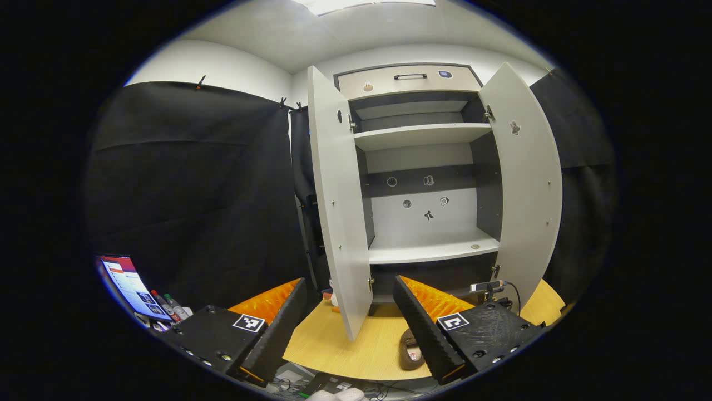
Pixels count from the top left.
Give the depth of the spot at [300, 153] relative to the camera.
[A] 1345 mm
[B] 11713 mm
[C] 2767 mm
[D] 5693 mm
A
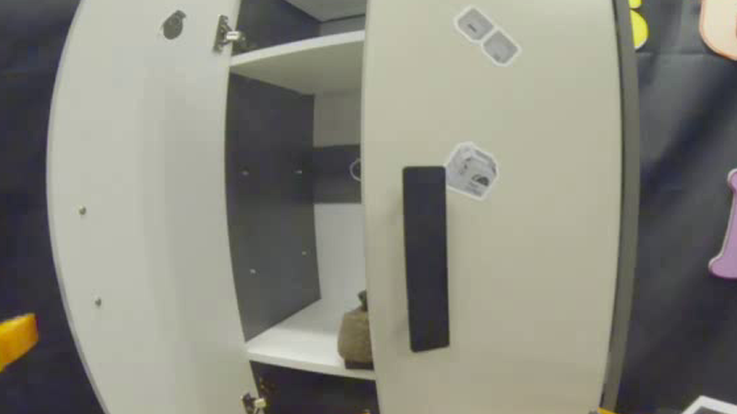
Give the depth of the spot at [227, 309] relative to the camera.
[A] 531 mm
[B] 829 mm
A
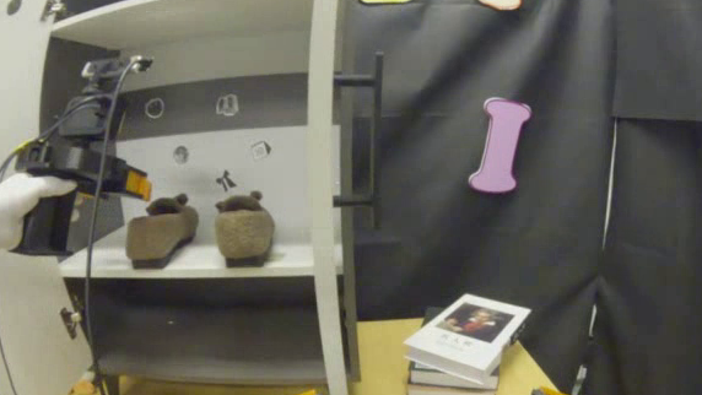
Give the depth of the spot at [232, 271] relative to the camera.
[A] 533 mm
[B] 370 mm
A
